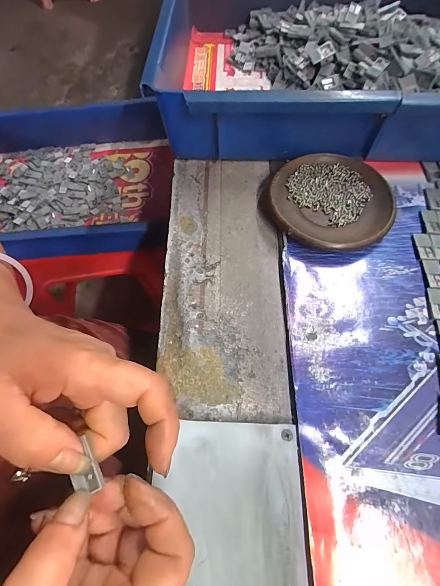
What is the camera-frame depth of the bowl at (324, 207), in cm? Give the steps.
Edge pixels: (268, 201), (395, 201)
Actual size parallel to the image plane ≈ 11.9 cm
Apparent size = 395 − 268 = 127 px
Focal length ≈ 300 px
Depth = focal length × actual size / apparent size = 300 × 11.9 / 127 = 28.1 cm
